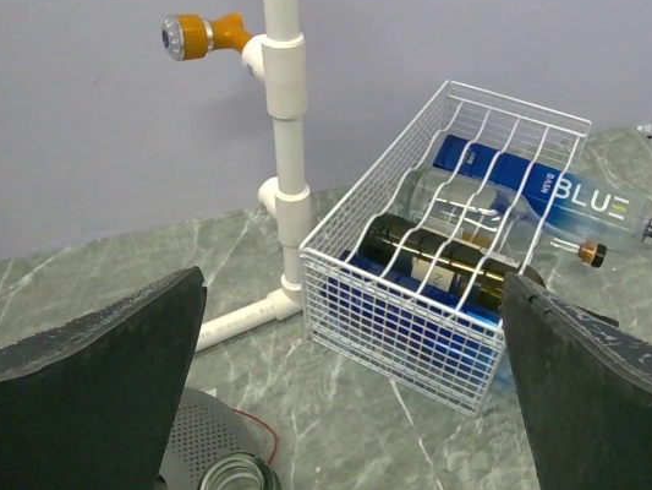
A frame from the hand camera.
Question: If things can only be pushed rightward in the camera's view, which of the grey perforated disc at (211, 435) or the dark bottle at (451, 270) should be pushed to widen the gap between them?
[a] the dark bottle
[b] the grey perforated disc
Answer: a

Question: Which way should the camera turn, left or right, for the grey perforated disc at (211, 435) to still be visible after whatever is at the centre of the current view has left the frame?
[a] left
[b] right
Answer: a

